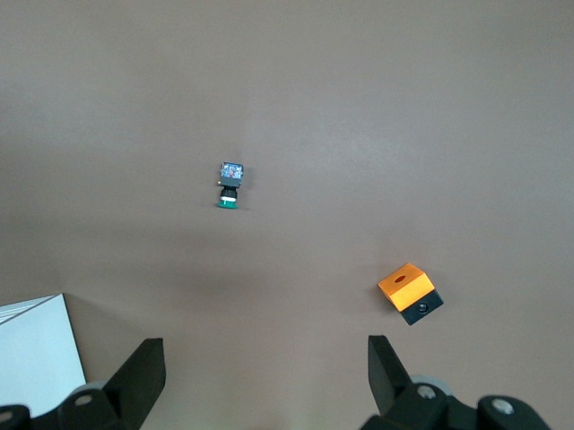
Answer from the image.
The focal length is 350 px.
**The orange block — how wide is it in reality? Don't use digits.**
Eight centimetres.

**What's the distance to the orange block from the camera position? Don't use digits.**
Fifty-eight centimetres.

